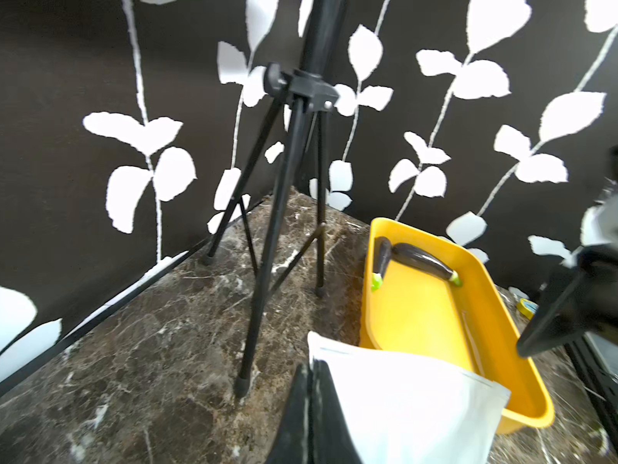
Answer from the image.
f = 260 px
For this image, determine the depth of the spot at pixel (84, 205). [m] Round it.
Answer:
Around 0.29 meters.
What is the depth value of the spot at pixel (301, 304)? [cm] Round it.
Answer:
Around 45 centimeters.
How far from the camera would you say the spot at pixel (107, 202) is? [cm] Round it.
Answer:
Around 31 centimeters.
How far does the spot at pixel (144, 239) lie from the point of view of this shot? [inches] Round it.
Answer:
Around 15 inches.
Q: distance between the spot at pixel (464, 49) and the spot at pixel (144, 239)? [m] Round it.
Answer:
Around 0.71 meters.
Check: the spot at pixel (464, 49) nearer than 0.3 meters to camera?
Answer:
Nope.
